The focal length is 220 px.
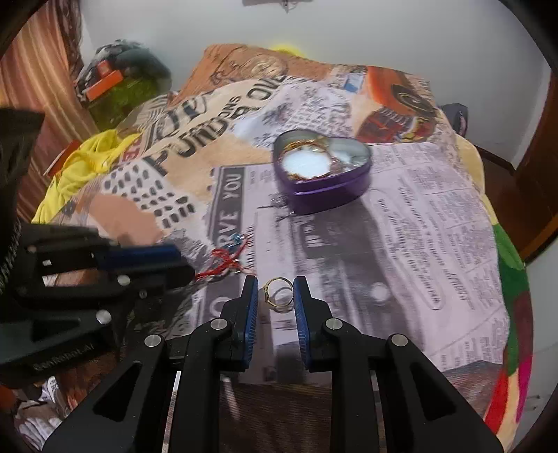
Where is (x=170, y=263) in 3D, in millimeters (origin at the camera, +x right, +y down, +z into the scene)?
(-61, 20, 119)

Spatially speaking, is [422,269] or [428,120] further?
[428,120]

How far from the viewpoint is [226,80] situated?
437mm

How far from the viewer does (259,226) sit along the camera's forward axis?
0.584 ft

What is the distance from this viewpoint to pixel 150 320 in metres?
0.112

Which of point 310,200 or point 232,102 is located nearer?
point 310,200

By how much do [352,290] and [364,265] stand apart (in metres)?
0.023

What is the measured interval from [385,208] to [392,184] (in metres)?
0.039

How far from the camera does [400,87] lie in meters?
0.437

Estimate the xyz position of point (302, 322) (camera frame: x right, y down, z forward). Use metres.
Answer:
(0.013, 0.038, 0.083)

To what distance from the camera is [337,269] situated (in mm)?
141

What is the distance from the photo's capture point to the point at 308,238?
162mm

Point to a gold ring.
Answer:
(278, 292)

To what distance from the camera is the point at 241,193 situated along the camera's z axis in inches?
8.09

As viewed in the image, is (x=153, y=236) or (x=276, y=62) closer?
(x=153, y=236)

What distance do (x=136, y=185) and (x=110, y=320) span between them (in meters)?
0.166

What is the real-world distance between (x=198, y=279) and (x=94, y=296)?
80 mm

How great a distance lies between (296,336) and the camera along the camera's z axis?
0.375 ft
